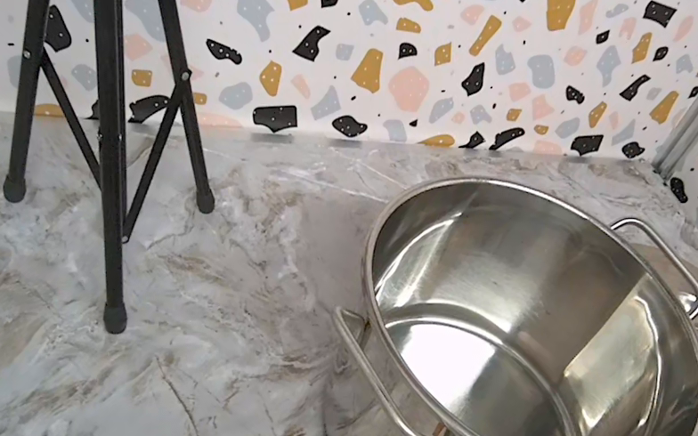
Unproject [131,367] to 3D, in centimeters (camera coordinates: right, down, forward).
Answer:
(-17.8, 11.8, 48.7)

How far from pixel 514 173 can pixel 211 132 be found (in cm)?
40.6

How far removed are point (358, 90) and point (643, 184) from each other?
18.16 inches

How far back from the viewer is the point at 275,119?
789 mm

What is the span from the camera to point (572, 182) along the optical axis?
86.9 cm

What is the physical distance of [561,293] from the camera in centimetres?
53.9

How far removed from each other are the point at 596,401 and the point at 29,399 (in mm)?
473

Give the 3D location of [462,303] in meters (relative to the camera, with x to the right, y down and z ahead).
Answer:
(0.116, 0.085, 0.598)

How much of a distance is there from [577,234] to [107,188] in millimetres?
374

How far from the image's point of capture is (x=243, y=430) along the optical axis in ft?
1.545

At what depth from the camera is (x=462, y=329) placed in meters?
0.606

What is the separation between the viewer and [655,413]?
0.440 m

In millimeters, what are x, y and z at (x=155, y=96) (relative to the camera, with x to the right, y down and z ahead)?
(-219, -122, 726)

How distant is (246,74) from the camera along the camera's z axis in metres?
0.740

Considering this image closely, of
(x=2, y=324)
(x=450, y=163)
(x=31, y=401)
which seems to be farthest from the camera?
(x=450, y=163)

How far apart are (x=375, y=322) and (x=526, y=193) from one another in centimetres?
20.7

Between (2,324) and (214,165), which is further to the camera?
(214,165)

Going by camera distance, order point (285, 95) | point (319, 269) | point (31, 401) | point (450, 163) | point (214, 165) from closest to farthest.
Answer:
point (31, 401)
point (319, 269)
point (214, 165)
point (285, 95)
point (450, 163)

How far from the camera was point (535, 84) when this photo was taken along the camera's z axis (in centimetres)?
86.2

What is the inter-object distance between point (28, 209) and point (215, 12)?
272 mm

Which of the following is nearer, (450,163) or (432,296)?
(432,296)

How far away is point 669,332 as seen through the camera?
45.3cm

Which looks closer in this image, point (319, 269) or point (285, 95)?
point (319, 269)
